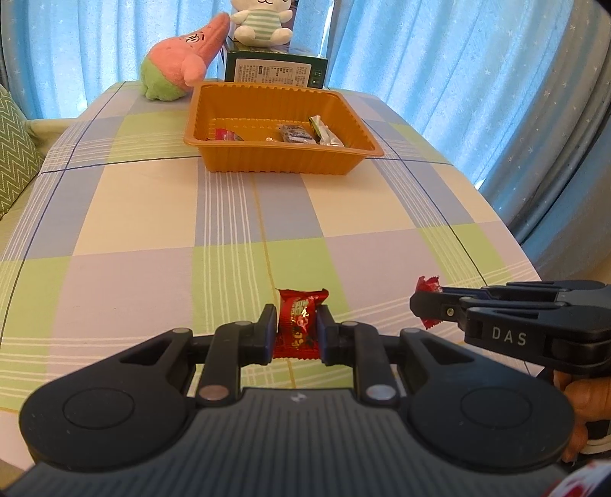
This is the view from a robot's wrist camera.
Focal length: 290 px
**farther from camera: the ribbed orange plastic tray at (x=282, y=163) or the red foil-wrapped candy at (x=300, y=321)?**
Of the ribbed orange plastic tray at (x=282, y=163) and the red foil-wrapped candy at (x=300, y=321), the camera is farther from the ribbed orange plastic tray.

**Which of pixel (x=371, y=31) and pixel (x=103, y=230) is the camera farther from?**
Of pixel (x=371, y=31) and pixel (x=103, y=230), the one farther from the camera is pixel (x=371, y=31).

**Distance from camera: which is greater, pixel (x=482, y=208) or pixel (x=374, y=360)?**
As for pixel (x=482, y=208) and pixel (x=374, y=360), the farther away is pixel (x=482, y=208).

**Going by depth from the camera, is pixel (x=530, y=257) the nearer one relative to pixel (x=450, y=359)? Answer yes or no.**
No.

**I want to know how far pixel (x=190, y=405) is from the camera. Use centimetres. Round it.**
The distance between the camera and pixel (x=190, y=405) comes out to 6 centimetres.

**Distance, the ribbed orange plastic tray at (x=282, y=163) to the red foil-wrapped candy at (x=300, y=321)? Use centimetres. Round it.**
The distance from the ribbed orange plastic tray at (x=282, y=163) to the red foil-wrapped candy at (x=300, y=321) is 28 centimetres.

**Let me check the distance from pixel (x=371, y=31) to pixel (x=190, y=405). Use centimetres. Round it.**
The distance separating pixel (x=371, y=31) and pixel (x=190, y=405) is roughly 97 centimetres.

